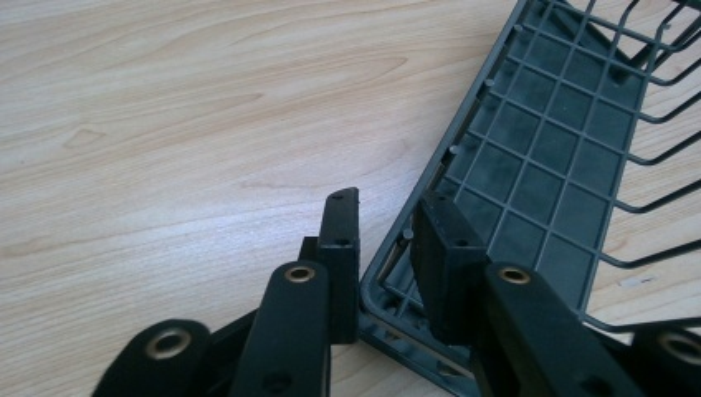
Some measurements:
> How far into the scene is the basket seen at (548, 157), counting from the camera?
approx. 20.7 centimetres
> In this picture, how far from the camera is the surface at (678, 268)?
approx. 19.2 centimetres
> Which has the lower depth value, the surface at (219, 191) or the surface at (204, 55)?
the surface at (219, 191)
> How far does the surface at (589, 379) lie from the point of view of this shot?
approx. 4.8 centimetres
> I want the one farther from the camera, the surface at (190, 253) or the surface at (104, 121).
the surface at (104, 121)
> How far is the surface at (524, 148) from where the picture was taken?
approx. 20.6 centimetres
